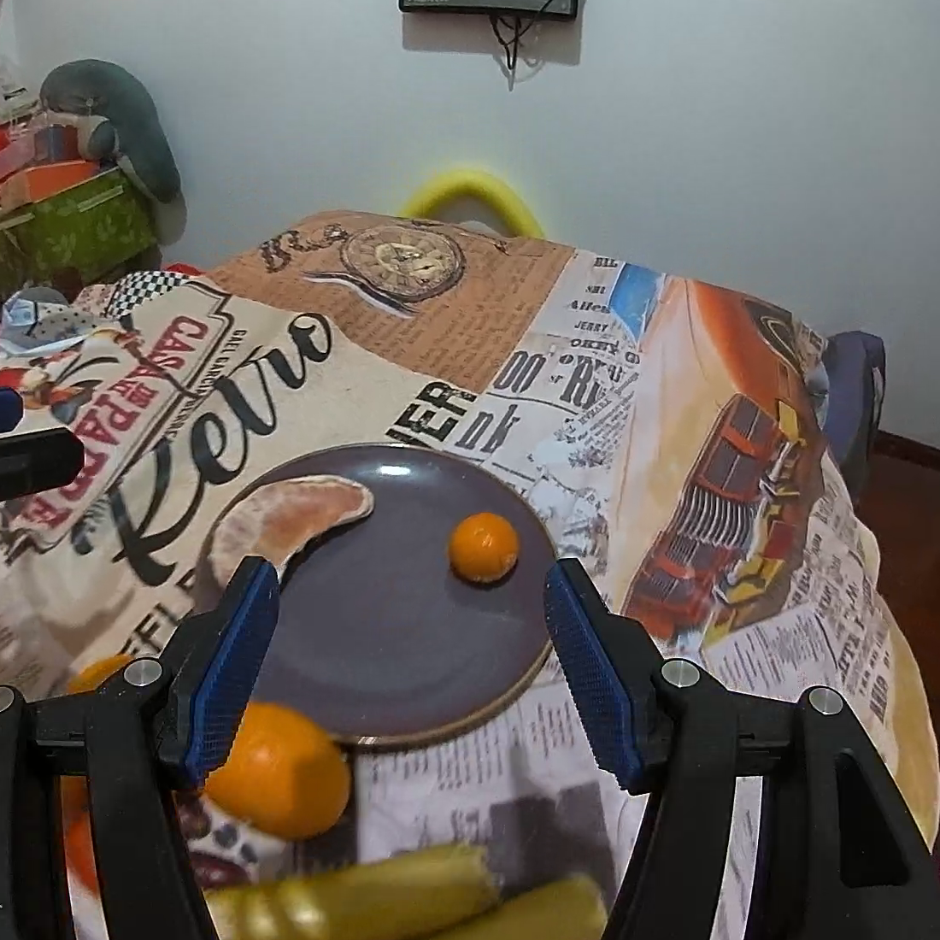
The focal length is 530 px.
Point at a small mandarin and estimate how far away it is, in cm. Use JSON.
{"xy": [485, 548], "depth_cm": 26.7}
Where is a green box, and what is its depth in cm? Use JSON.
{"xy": [73, 226], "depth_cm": 114.6}
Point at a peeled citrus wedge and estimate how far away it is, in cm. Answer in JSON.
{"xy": [296, 520], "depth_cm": 28.5}
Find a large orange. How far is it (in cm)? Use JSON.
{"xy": [279, 772], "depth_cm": 15.7}
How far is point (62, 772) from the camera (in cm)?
5.9
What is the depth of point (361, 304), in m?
0.476
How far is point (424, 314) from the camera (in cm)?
48.5
